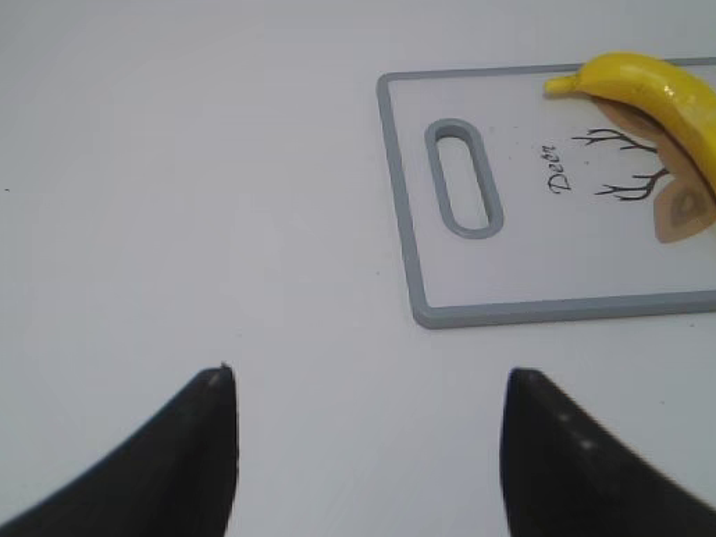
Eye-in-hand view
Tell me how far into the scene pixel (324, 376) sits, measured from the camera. 372 mm
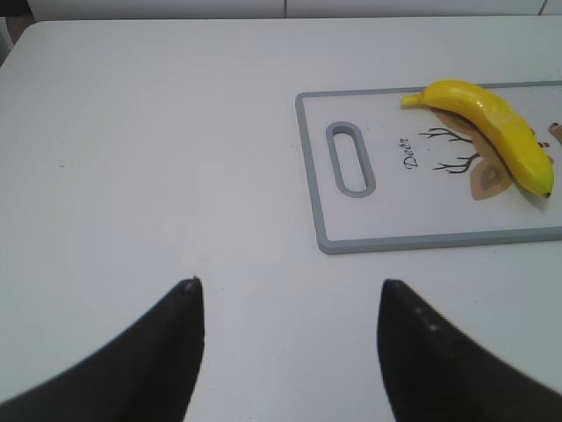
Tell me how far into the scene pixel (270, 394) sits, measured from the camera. 313 mm
